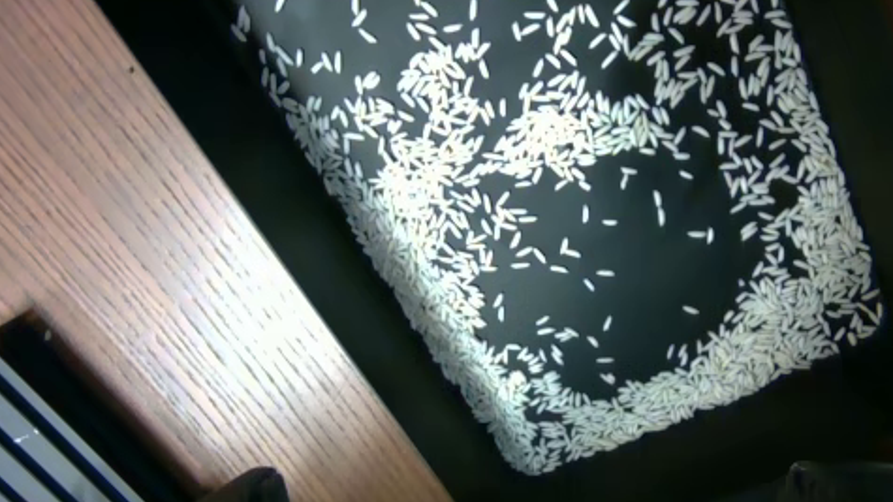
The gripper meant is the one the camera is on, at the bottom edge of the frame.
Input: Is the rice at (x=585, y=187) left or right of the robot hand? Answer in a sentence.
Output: For the rice at (x=585, y=187), it's right.
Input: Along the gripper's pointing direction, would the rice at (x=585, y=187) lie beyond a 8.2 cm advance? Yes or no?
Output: Yes
